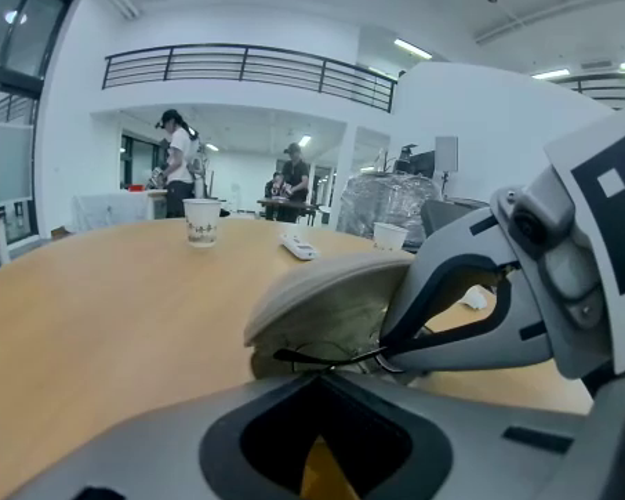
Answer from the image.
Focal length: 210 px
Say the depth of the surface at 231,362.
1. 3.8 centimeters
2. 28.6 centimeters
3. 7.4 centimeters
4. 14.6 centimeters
4.
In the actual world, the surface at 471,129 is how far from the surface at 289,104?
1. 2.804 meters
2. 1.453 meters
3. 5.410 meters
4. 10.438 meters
1.
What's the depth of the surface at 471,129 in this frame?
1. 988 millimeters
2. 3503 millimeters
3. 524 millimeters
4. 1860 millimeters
4.
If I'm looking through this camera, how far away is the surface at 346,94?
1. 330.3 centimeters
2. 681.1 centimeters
1.
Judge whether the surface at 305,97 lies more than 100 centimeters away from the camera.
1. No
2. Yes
2.
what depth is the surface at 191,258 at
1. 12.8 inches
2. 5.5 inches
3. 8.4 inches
1.
